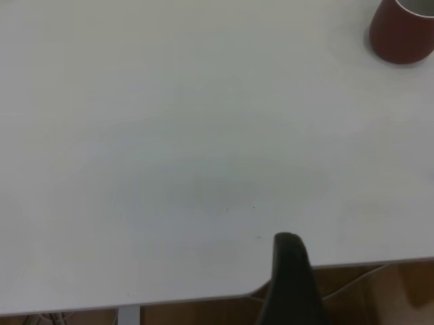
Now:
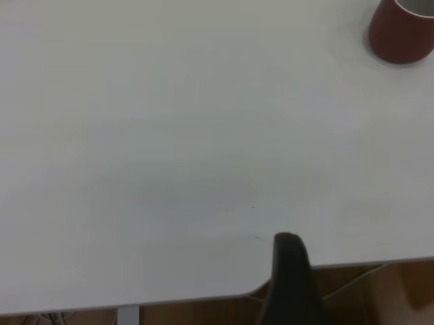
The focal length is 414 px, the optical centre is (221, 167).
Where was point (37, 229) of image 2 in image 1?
[37, 229]
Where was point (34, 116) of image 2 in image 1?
[34, 115]
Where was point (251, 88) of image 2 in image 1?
[252, 88]
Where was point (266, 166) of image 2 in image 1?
[267, 166]
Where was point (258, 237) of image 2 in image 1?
[258, 238]
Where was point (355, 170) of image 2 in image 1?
[356, 170]
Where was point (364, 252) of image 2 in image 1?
[364, 252]
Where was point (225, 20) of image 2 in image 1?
[226, 20]
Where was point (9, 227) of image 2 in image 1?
[9, 227]
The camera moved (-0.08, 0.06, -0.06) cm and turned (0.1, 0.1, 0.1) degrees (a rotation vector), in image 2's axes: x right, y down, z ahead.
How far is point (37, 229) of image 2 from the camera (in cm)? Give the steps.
In image 1: (37, 229)
Lens distortion: small
Without the rotation = (37, 229) rotated by (-0.1, -0.1, -0.1) degrees = (36, 230)
Parallax in x = 36 - 37 = -1 px, too small to triangulate
Depth by eye: about 47.1 cm
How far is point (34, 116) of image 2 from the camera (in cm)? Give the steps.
In image 1: (34, 115)
Lens distortion: small
Without the rotation = (34, 115) rotated by (-0.1, -0.1, -0.1) degrees = (33, 116)
Parallax in x = 33 - 34 = -1 px, too small to triangulate
Depth by eye: about 52.9 cm
